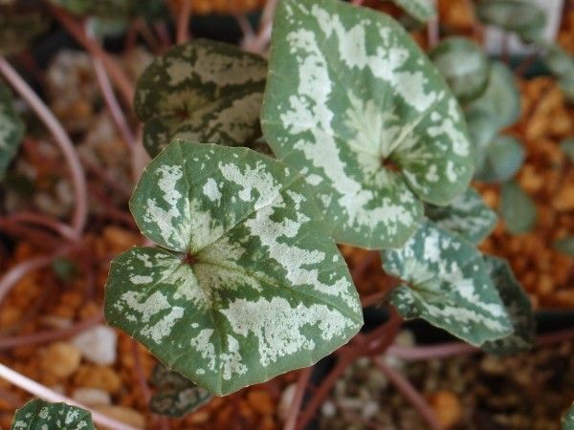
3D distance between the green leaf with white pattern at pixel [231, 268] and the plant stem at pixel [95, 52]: 100mm
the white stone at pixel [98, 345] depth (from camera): 267mm
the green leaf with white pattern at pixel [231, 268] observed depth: 191mm
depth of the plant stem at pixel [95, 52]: 268mm
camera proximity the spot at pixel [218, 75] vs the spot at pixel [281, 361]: The spot at pixel [281, 361]
